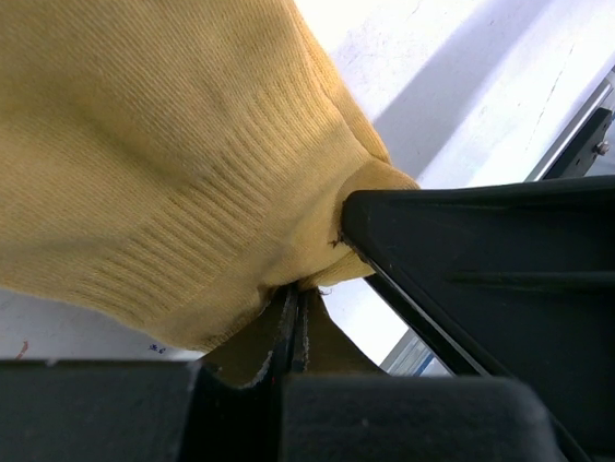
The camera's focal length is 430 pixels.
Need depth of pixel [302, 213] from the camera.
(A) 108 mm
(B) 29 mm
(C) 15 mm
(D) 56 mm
A
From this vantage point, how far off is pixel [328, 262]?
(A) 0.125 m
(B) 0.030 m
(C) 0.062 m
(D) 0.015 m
A
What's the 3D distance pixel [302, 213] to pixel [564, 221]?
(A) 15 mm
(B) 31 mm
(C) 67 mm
C
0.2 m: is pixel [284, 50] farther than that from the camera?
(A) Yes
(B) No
B
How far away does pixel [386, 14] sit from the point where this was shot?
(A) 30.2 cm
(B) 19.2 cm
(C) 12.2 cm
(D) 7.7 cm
C
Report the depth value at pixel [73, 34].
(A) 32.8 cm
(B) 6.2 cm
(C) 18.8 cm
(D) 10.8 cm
B
